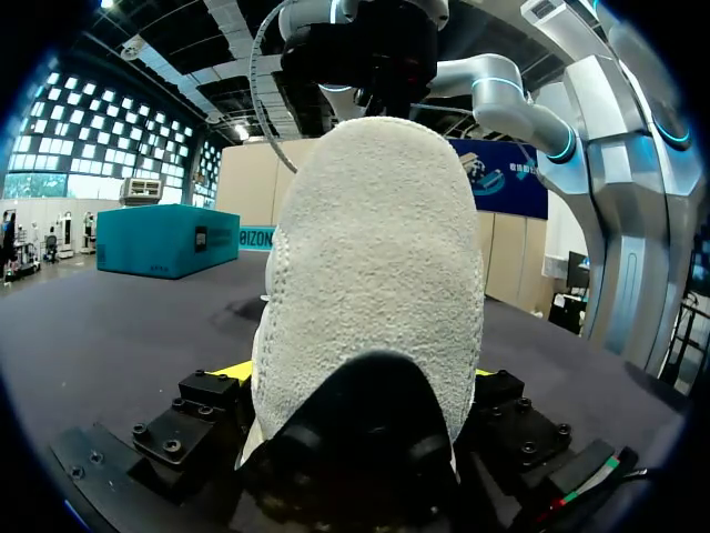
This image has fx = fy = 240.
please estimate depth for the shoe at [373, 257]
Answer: around 6 cm
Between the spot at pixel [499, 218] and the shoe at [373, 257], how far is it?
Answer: around 267 cm
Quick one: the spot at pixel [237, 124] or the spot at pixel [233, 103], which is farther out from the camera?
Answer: the spot at pixel [237, 124]
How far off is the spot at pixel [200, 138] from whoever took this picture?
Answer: around 513 cm
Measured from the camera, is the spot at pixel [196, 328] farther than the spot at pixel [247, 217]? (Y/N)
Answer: N
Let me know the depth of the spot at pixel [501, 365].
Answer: around 17 cm
